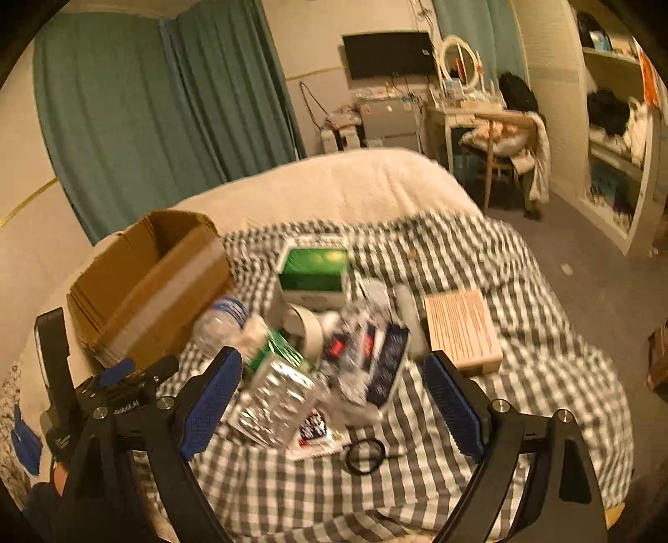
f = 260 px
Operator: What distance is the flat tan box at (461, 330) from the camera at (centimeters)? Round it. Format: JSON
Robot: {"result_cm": 25}
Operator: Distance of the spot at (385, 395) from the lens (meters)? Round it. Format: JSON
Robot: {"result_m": 0.23}
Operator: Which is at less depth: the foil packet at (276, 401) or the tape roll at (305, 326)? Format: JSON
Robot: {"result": "foil packet"}
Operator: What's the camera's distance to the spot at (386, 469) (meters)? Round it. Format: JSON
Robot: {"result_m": 0.19}
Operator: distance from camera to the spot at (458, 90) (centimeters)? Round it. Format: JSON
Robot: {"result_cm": 150}
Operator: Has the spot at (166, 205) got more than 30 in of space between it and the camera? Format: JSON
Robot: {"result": true}
